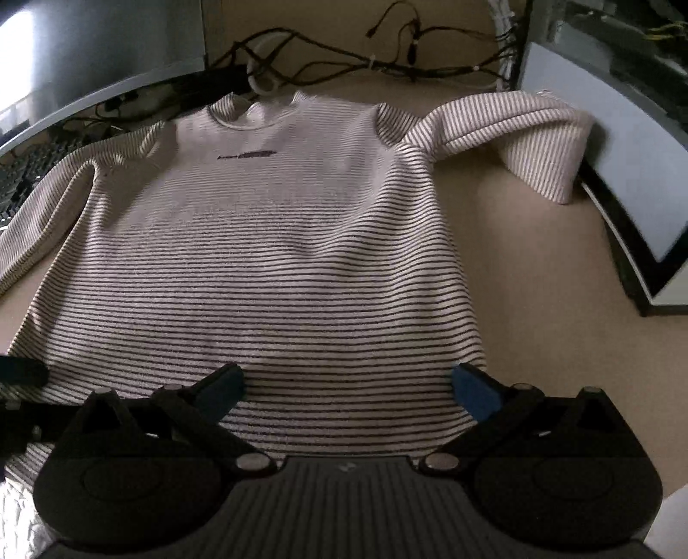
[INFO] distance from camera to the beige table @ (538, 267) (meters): 0.190
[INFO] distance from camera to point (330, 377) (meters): 0.140
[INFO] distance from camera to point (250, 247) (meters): 0.191
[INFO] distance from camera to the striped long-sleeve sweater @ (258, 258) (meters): 0.184
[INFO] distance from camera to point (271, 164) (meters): 0.243
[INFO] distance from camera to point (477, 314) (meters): 0.169
